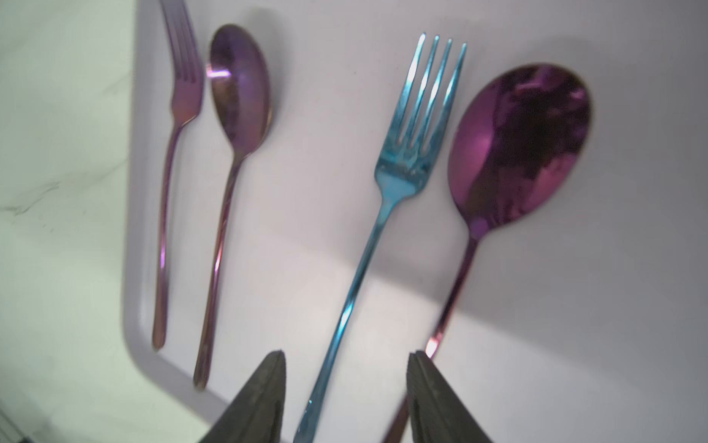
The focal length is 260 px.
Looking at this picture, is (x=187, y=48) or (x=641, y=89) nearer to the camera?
(x=641, y=89)

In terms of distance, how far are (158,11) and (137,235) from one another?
0.135 meters

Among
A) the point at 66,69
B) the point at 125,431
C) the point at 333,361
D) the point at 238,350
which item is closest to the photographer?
the point at 333,361

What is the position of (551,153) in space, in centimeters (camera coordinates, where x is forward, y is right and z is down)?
(8.2, 6.3, -2.0)

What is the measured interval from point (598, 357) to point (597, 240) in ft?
0.141

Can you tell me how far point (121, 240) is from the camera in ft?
0.621

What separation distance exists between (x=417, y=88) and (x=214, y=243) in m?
0.140

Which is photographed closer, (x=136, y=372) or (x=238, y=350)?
(x=238, y=350)

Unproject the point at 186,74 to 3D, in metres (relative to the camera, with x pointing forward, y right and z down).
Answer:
(0.146, -0.098, -0.080)

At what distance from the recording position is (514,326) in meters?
0.109

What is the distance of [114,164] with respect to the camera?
18.1 centimetres

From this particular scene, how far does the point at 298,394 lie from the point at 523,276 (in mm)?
135

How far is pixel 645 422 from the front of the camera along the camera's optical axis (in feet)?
0.325

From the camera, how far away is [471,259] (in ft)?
0.359

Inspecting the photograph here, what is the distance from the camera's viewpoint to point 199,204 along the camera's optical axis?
0.517ft

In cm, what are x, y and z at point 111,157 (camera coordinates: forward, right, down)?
(18.1, -17.6, -4.3)

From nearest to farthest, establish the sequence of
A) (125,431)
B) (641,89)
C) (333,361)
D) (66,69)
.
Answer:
1. (641,89)
2. (333,361)
3. (66,69)
4. (125,431)

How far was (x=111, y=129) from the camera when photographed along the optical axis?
0.177 meters

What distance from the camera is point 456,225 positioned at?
112 millimetres

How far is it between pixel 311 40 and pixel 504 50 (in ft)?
0.274

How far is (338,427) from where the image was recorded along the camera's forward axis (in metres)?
0.145

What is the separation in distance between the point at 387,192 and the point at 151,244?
0.567 ft
